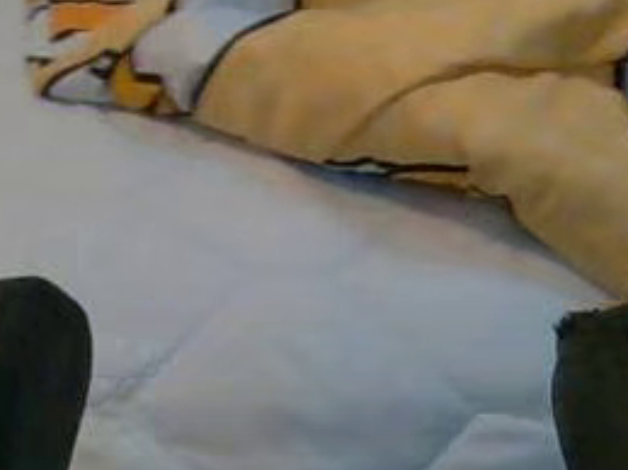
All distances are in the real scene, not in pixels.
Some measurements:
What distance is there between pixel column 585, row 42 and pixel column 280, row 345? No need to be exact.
Approximately 20 centimeters.
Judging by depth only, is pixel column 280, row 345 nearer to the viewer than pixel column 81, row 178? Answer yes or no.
Yes.
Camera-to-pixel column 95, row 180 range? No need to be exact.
Approximately 50 centimeters.
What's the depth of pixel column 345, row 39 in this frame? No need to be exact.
Approximately 48 centimeters.
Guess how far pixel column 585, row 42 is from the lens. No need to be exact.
Approximately 46 centimeters.
